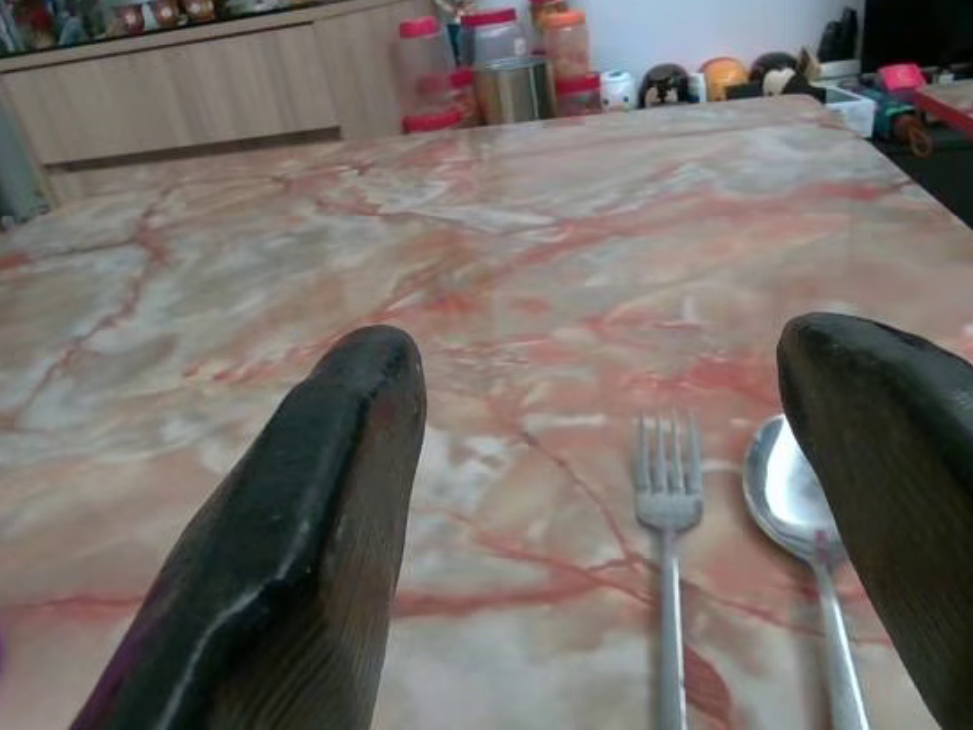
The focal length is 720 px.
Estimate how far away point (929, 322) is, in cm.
33.1
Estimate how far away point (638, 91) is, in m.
1.430
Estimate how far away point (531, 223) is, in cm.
53.4
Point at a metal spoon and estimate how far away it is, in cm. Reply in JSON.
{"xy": [788, 506], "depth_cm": 22.6}
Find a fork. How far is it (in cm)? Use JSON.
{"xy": [668, 488], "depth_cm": 25.4}
